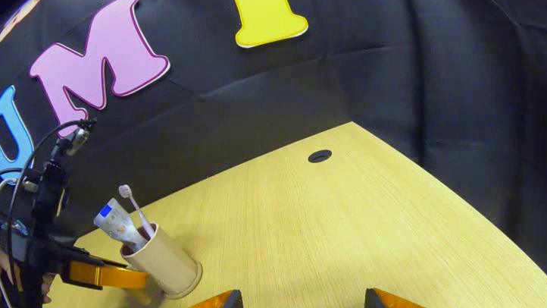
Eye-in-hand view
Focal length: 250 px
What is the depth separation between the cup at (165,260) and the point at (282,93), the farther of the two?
approximately 287 mm
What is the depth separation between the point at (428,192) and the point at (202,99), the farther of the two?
approximately 250 mm
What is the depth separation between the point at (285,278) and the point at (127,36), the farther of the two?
approximately 170 mm
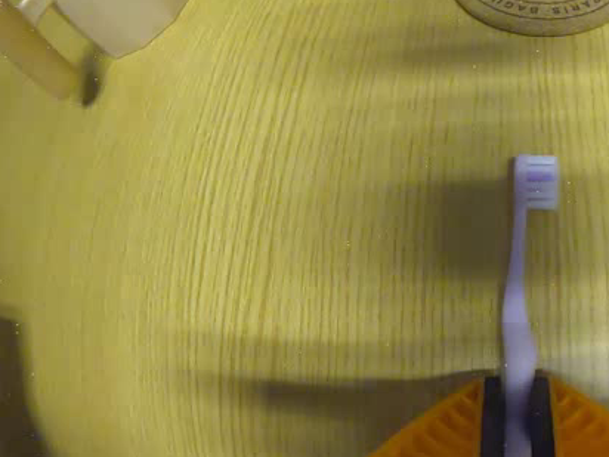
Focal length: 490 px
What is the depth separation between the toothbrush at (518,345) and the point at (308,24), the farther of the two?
approximately 79 mm
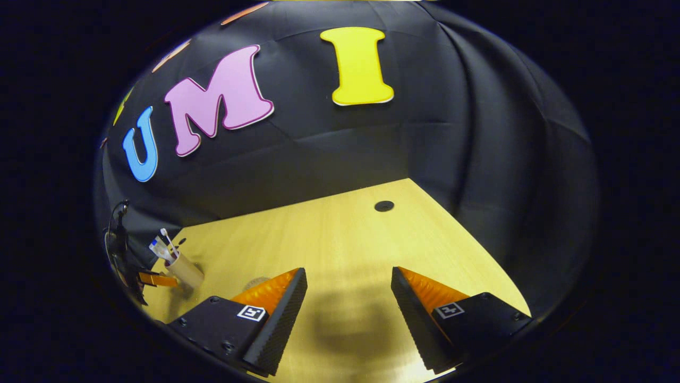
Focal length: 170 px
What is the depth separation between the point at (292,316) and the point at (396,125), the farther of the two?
approximately 341 mm
